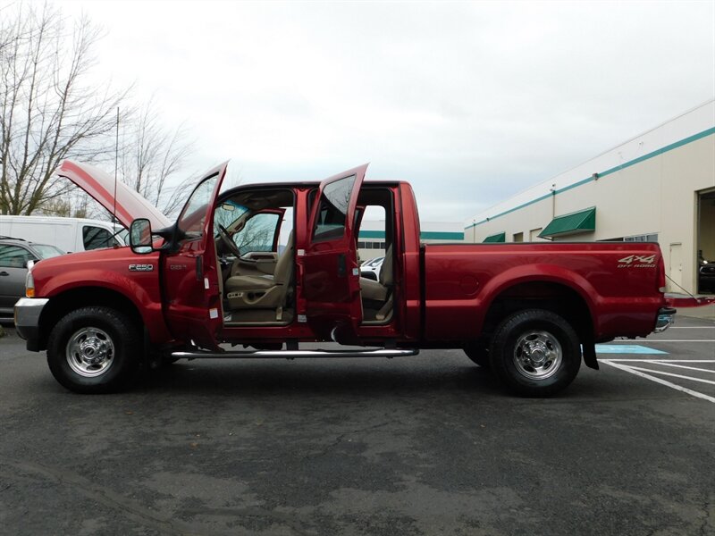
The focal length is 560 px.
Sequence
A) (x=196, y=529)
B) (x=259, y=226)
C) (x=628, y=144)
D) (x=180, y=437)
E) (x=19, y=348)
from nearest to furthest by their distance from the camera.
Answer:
(x=196, y=529)
(x=180, y=437)
(x=259, y=226)
(x=19, y=348)
(x=628, y=144)

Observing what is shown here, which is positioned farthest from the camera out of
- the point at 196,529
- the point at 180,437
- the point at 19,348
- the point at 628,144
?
the point at 628,144

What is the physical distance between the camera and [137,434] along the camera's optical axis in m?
4.30

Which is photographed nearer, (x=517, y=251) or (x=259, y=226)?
(x=517, y=251)

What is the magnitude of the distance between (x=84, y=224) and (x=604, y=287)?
39.7ft

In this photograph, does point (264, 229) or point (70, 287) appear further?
point (264, 229)

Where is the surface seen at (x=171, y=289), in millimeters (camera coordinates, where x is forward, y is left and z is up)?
(5395, 1786, -210)

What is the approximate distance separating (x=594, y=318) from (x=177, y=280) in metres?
3.98

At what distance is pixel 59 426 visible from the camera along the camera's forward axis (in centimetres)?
445

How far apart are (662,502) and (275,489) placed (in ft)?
7.19

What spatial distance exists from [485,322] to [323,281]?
6.10 ft

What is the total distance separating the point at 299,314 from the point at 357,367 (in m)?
1.96

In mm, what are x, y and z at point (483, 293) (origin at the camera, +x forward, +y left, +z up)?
(5336, -1191, -241)

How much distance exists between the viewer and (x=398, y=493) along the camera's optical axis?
3.26m

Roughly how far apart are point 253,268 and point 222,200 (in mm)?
930

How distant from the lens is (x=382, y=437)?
14.0 feet

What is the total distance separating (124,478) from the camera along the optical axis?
11.3 ft

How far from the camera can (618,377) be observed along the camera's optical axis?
21.4ft

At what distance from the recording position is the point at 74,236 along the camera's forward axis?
527 inches

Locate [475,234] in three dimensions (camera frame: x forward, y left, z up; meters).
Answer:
(45.38, -9.48, 2.70)

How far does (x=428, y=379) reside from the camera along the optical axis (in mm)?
6344

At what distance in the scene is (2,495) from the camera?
317 centimetres

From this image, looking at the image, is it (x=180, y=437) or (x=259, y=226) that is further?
(x=259, y=226)
